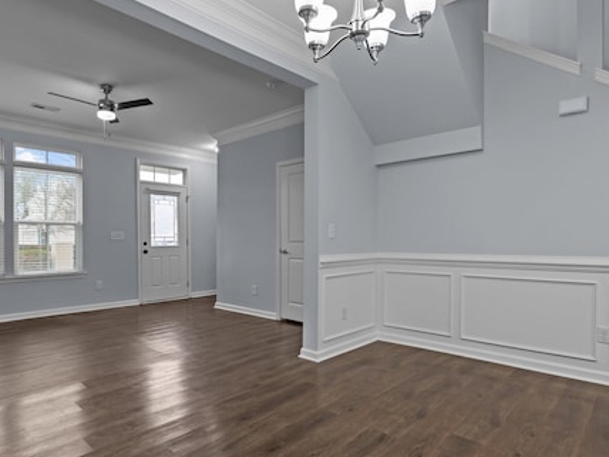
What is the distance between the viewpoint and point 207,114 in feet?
17.4

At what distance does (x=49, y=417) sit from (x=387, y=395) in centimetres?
228

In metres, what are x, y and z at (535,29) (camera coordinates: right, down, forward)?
(2.61, -2.26, 4.80)

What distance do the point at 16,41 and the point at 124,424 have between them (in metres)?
3.27

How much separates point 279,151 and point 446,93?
2.55 m

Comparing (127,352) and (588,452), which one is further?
(127,352)

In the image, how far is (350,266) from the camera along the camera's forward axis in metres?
4.03

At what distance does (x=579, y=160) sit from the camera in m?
3.34

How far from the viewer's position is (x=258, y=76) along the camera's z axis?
4.10m

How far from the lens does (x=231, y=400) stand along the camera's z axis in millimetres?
2629

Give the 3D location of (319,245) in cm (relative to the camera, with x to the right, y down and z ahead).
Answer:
(12, 17, 368)

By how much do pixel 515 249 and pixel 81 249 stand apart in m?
5.80

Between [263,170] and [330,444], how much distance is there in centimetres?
425

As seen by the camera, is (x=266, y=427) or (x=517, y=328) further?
(x=517, y=328)

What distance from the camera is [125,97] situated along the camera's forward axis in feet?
15.1

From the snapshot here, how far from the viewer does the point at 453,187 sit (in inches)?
156

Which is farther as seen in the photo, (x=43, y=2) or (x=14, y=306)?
(x=14, y=306)

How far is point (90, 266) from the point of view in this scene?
19.4 ft

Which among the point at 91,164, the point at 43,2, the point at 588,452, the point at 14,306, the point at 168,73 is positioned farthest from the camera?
the point at 91,164

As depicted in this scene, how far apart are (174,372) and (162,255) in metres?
4.04

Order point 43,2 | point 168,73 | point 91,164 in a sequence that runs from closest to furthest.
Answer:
point 43,2
point 168,73
point 91,164

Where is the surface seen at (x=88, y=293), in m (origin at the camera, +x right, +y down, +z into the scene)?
(-3.44, 1.05, 5.89)

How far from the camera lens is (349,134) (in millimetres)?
4075
